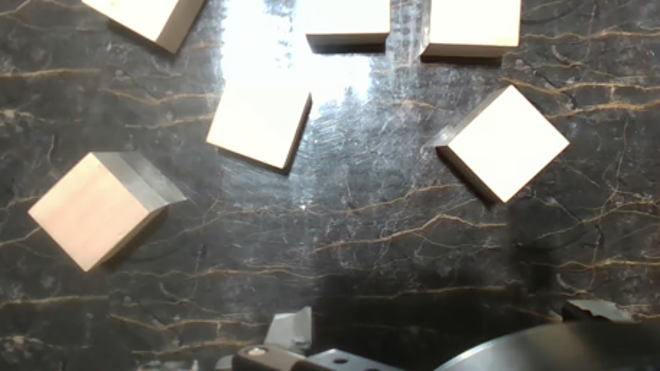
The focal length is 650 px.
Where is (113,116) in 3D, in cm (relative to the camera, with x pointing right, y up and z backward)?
(-14.0, 4.5, -42.1)

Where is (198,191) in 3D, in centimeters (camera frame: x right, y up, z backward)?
(-8.6, -0.4, -42.5)

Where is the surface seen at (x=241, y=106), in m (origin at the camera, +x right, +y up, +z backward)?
(-0.051, 0.046, -0.373)

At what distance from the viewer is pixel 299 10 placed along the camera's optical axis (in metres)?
0.419

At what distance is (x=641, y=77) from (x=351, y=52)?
7.37 inches

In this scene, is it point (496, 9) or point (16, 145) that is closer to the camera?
point (496, 9)

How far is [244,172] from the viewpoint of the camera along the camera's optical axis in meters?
0.424

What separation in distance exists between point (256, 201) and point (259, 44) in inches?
4.02

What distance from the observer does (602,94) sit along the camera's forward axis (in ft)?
1.392

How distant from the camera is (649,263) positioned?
0.431m

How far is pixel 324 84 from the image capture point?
1.385 ft

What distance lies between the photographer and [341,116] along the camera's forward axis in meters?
0.423

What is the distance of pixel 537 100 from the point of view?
424mm

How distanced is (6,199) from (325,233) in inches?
8.18

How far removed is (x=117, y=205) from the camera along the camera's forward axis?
375mm

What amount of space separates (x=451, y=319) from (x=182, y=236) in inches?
7.23

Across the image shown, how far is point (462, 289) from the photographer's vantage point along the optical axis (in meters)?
0.431

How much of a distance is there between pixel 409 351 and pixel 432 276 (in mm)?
52

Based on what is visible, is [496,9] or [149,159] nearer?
[496,9]

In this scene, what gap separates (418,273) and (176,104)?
19.2 cm

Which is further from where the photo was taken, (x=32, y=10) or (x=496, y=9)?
(x=32, y=10)
